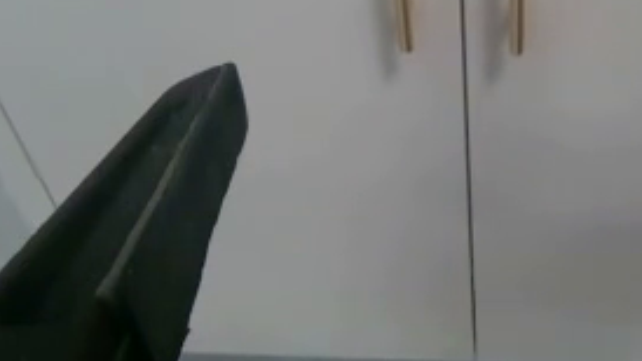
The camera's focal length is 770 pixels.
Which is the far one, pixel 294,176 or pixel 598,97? Comparing pixel 294,176 with pixel 598,97, the object at greater depth is pixel 294,176.
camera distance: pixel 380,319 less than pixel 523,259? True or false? false
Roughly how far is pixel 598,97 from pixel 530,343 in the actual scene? Measured point to point, pixel 598,97 and pixel 530,343 are 316 millimeters apart.
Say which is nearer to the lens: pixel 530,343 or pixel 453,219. Depth-wise, of pixel 530,343 and pixel 453,219, the nearer is pixel 453,219.
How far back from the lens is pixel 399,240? Pixel 399,240 sits 652 millimeters from the camera.
